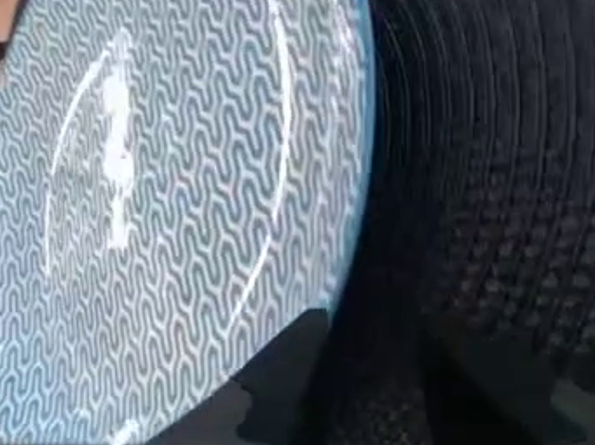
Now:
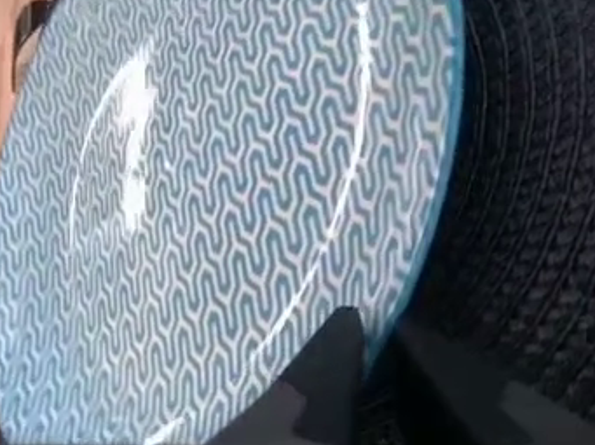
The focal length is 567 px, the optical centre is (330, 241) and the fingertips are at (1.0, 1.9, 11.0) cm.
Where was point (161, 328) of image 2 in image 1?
[133, 338]
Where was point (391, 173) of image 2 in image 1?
[323, 188]
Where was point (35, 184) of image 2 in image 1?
[12, 202]
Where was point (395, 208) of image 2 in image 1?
[325, 223]
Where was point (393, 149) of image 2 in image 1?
[324, 165]
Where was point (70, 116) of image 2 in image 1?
[40, 133]
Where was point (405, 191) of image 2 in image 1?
[332, 206]
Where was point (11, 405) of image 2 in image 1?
[1, 417]
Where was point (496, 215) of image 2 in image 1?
[426, 214]
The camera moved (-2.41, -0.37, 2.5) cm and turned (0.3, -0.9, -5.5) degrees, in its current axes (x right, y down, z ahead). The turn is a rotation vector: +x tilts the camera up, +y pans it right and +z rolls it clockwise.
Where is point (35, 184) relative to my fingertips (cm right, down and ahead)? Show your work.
In image 1: (12, 202)
Lens distortion: small
Without the rotation = (12, 202) rotated by (-0.3, 0.9, 5.5) degrees = (29, 176)
Disparity in y = 176 - 184 = -8 px, too small to triangulate
Estimated depth ≈ 22.3 cm
Right of the camera = (x - centre x) · depth / focal length = (35 - 330) · 22.3 / 567 = -11.6 cm
Down from the camera = (y - centre y) · depth / focal length = (184 - 241) · 22.3 / 567 = -2.2 cm
Offset = (right, down, depth) - fingertips = (-11.6, -2.2, 22.3) - (1.0, 1.9, 11.0) = (-12.6, -4.1, 11.3) cm
Between the fingers? no
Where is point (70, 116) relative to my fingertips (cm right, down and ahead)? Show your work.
In image 1: (40, 133)
Lens distortion: small
Without the rotation = (40, 133) rotated by (-0.3, 0.9, 5.5) degrees = (63, 110)
Disparity in x = 63 - 70 = -7 px, too small to triangulate
Estimated depth ≈ 22.0 cm
Right of the camera = (x - centre x) · depth / focal length = (70 - 330) · 22.0 / 567 = -10.1 cm
Down from the camera = (y - centre y) · depth / focal length = (116 - 241) · 22.0 / 567 = -4.9 cm
Offset = (right, down, depth) - fingertips = (-10.1, -4.9, 22.0) - (1.0, 1.9, 11.0) = (-11.1, -6.8, 11.0) cm
Between the fingers? no
